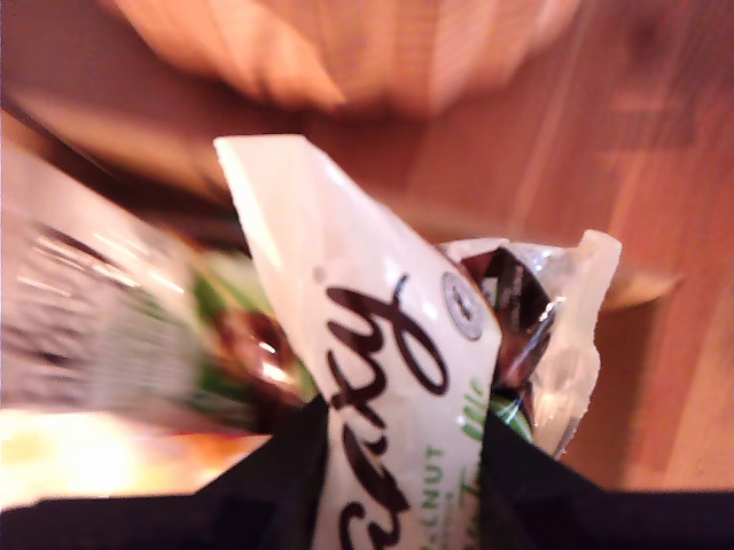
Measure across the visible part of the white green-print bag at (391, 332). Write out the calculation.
Physical span ≈ 3.7 cm
Opposite edges: (298, 355), (491, 309)
Span in the image = √((491 − 298)² + (355 − 309)²) = 198 px
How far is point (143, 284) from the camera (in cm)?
15.8
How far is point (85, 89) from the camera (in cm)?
21.2
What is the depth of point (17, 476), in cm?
12.6
